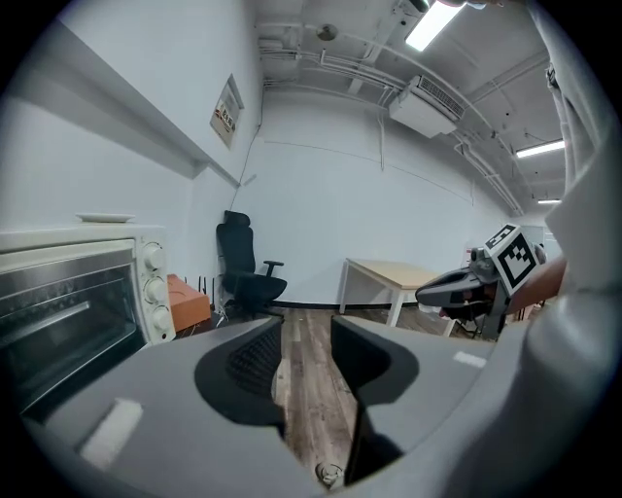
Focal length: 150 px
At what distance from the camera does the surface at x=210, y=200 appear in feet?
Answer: 3.5 ft.
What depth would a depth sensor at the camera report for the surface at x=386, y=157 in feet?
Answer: 5.9 ft.
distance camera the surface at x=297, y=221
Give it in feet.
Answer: 5.7 ft.
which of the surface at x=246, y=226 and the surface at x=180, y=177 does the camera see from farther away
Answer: The surface at x=246, y=226.
